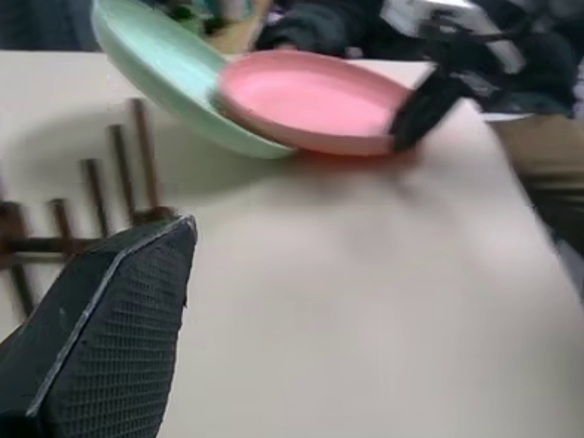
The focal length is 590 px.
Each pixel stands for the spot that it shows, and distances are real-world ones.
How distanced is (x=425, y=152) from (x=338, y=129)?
78 millimetres

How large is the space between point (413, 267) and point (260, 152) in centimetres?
15.9

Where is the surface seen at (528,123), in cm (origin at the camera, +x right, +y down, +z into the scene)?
(41.8, -16.8, 100.5)

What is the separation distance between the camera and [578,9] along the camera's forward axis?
39.2 cm

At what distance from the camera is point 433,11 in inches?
15.44

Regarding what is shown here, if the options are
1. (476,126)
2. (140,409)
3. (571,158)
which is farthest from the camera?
(571,158)

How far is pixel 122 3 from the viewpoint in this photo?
1.635 ft

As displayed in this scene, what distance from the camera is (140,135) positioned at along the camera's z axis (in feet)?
1.095

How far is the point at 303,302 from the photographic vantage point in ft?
1.073

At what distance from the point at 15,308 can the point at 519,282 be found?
0.275 m

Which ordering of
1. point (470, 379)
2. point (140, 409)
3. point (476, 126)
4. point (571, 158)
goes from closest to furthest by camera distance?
1. point (140, 409)
2. point (470, 379)
3. point (476, 126)
4. point (571, 158)

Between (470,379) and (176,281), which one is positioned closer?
(176,281)

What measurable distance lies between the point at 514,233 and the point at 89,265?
0.347 meters

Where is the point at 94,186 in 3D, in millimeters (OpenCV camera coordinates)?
(-93, -16, 288)

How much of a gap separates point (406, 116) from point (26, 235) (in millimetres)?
278

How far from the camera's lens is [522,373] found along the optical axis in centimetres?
27.7

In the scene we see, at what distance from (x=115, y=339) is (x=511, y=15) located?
1.337ft

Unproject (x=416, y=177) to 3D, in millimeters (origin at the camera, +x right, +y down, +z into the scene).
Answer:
(96, -32, 448)

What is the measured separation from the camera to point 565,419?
0.829 feet

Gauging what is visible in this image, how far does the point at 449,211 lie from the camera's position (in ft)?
1.329

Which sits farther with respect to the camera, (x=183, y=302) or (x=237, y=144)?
(x=237, y=144)

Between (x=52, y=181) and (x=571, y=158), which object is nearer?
(x=52, y=181)

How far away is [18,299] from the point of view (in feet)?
1.016
